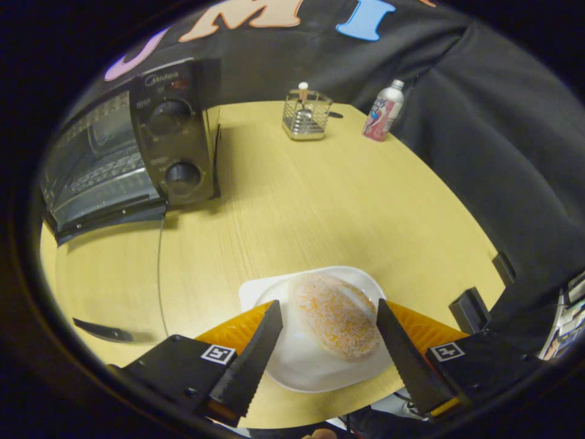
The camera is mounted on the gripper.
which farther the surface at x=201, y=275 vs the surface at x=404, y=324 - The surface at x=201, y=275.
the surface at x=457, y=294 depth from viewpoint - 0.19 m.
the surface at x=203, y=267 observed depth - 0.19 m.
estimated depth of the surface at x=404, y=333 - 0.08 m.
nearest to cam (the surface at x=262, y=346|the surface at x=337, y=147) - The surface at x=262, y=346.
